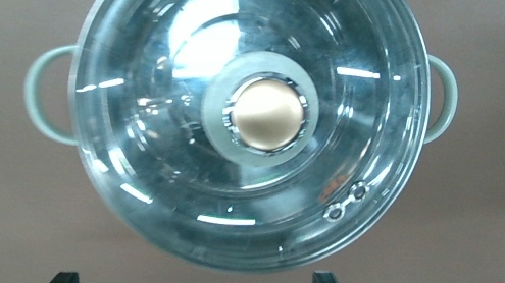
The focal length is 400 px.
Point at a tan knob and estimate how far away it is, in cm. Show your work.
Position in the image: (270, 113)
Opposite edges: (231, 115), (303, 115)
Size in the image = 303 - 231 = 72 px
Actual size ~ 3.9 cm
Depth = focal length * actual size / size in the image = 400 * 3.9 / 72 = 21.7 cm
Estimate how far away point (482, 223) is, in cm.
44.4
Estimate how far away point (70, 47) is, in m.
0.270
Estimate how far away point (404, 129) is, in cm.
28.3
